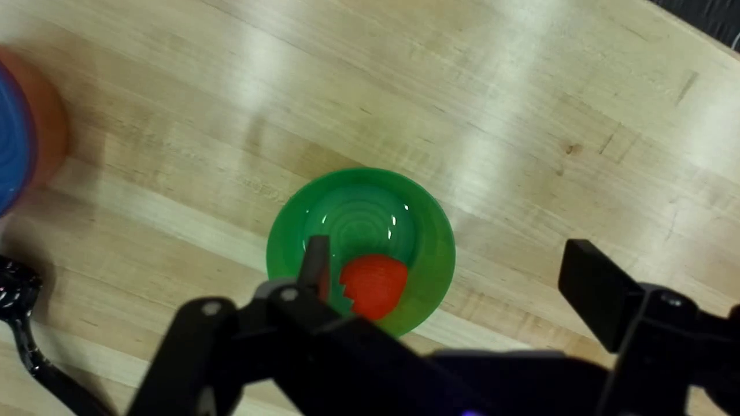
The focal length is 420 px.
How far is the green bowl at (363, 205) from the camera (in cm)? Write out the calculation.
Physical size ≈ 12.5 cm
Edge pixels: (286, 203), (450, 282)
Size in the image = √((450 − 286)² + (282 − 203)²) = 182 px
Distance from the camera = focal length × physical size ÷ size in the image = 420 × 12.5 ÷ 182 = 28.8 cm
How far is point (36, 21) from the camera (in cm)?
26.8
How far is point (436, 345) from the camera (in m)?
0.343
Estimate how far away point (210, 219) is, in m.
0.307
